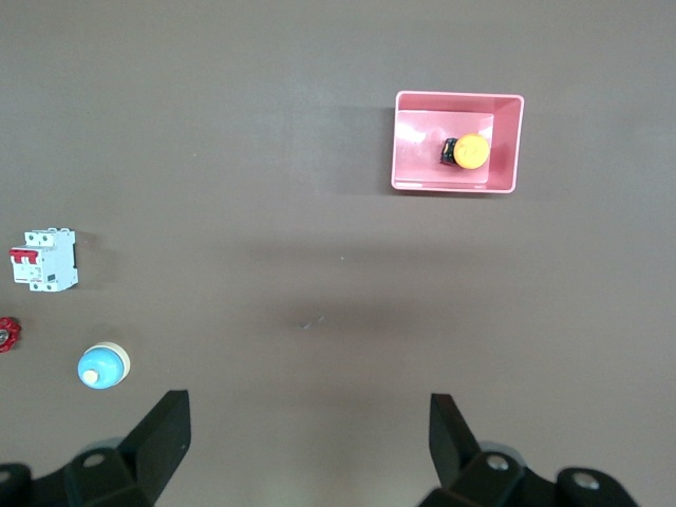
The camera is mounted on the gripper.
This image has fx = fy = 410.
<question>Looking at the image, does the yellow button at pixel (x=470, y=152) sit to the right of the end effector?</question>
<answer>Yes</answer>
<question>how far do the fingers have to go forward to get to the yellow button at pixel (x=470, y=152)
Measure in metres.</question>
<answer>Measured along the approach axis, the fingertips are short of the yellow button at pixel (x=470, y=152) by 0.308 metres.</answer>
